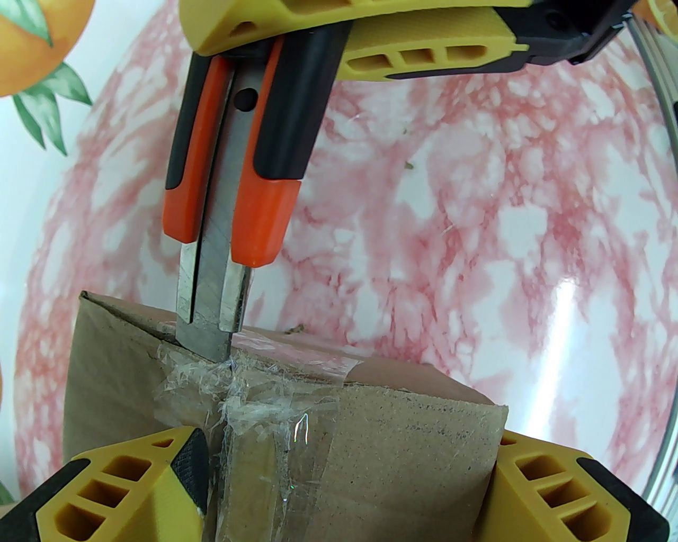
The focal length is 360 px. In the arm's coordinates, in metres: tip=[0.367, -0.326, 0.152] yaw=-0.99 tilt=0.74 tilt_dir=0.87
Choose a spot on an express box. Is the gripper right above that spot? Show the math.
Express box: pixel (401, 433)
Going straight down, the gripper lands at: (312, 437)
Gap right in the picture: about 0.024 m
Gap up in the picture: about 0.006 m
Picture right, in the arm's axes = (cos(yaw), sin(yaw)) = (cos(-0.99), sin(-0.99)) = (0.549, -0.836)
Picture up, in the arm's axes = (-sin(yaw), cos(yaw)) = (0.836, 0.549)
Move = gap right * picture right + gap up * picture up = 0.024 * (0.549, -0.836) + 0.006 * (0.836, 0.549) = (0.018, -0.017) m
Target = tip + move = (0.367, -0.326) + (0.018, -0.017) = (0.385, -0.343) m
Length of the move = sqrt(0.018^2 + (-0.017)^2) = 0.025 m
Lined up (within 0.02 m)? 0.025 >= 0.02, so no
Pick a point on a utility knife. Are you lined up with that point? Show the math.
Utility knife: pixel (248, 159)
Going straight down, the gripper lands at: (312, 437)
Gap right in the picture: about -0.002 m
Gap up in the picture: about 0.060 m
Picture right, in the arm's axes = (cos(yaw), sin(yaw)) = (cos(-0.99), sin(-0.99)) = (0.549, -0.836)
Picture up, in the arm's axes = (-sin(yaw), cos(yaw)) = (0.836, 0.549)
Move = gap right * picture right + gap up * picture up = -0.002 * (0.549, -0.836) + 0.060 * (0.836, 0.549) = (0.049, 0.035) m
Target = tip + move = (0.367, -0.326) + (0.049, 0.035) = (0.416, -0.291) m
Length of the move = sqrt(0.049^2 + 0.035^2) = 0.060 m
Lined up (within 0.02 m)? 0.060 >= 0.02, so no
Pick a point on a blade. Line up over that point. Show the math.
Blade: pixel (208, 297)
Going straight down, the gripper lands at: (312, 437)
Gap right in the picture: about -0.022 m
Gap up in the picture: about 0.037 m
Picture right, in the arm's axes = (cos(yaw), sin(yaw)) = (cos(-0.99), sin(-0.99)) = (0.549, -0.836)
Picture up, in the arm's axes = (-sin(yaw), cos(yaw)) = (0.836, 0.549)
Move = gap right * picture right + gap up * picture up = -0.022 * (0.549, -0.836) + 0.037 * (0.836, 0.549) = (0.019, 0.039) m
Target = tip + move = (0.367, -0.326) + (0.019, 0.039) = (0.386, -0.287) m
Length of the move = sqrt(0.019^2 + 0.039^2) = 0.043 m
Already lined up (within 0.02 m)? 0.043 >= 0.02, so no
